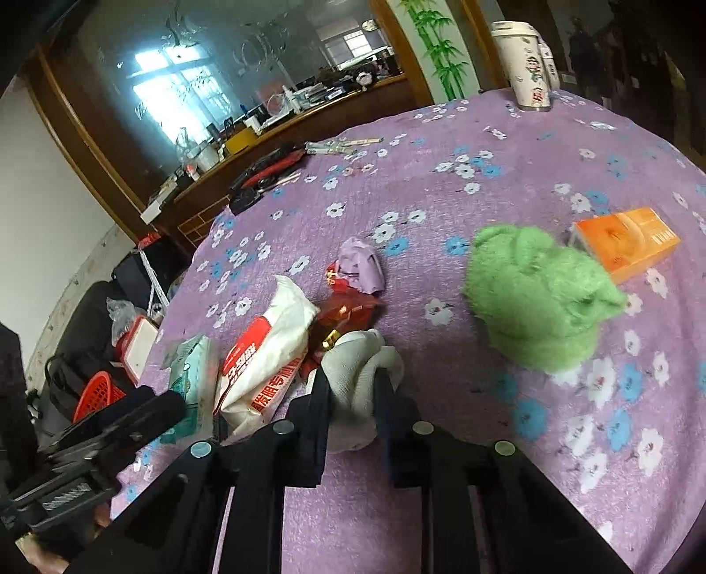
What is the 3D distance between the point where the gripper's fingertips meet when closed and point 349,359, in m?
0.018

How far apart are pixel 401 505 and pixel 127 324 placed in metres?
1.222

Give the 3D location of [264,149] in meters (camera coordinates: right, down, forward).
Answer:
(-0.256, -0.475, 0.703)

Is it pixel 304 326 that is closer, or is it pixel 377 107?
pixel 304 326

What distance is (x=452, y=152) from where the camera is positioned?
11.94 inches

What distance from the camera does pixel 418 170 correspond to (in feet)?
0.989

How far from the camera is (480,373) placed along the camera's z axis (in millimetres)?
135

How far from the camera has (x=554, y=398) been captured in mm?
105

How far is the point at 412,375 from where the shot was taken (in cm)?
15.4

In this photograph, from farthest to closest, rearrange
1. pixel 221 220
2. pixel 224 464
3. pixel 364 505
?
pixel 221 220, pixel 364 505, pixel 224 464

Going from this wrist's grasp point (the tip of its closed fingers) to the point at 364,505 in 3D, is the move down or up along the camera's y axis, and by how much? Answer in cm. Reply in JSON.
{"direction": "down", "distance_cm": 7.1}

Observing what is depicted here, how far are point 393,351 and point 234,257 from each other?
31.9 centimetres

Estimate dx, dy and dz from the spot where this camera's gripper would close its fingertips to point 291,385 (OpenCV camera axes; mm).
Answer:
(-37, 15, 35)

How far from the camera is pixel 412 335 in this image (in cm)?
17.2

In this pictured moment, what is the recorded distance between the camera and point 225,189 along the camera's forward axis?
2.709ft

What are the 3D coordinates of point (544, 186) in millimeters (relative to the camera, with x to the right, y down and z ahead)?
(193, -117, 195)

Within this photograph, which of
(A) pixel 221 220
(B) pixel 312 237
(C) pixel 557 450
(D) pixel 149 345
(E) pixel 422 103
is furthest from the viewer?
(D) pixel 149 345

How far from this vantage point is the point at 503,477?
52 mm

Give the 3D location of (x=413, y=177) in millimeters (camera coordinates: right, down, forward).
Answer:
(79, -154, 296)

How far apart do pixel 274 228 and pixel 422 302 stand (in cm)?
26.4

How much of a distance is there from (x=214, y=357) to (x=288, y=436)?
0.121m

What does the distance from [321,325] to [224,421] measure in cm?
8.8

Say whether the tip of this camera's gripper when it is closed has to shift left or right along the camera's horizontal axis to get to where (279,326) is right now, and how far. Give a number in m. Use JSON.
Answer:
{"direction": "left", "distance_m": 0.041}

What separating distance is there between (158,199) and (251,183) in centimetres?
69.0

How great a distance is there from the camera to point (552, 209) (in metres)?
0.176

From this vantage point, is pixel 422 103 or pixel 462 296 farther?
pixel 422 103

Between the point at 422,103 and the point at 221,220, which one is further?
the point at 422,103
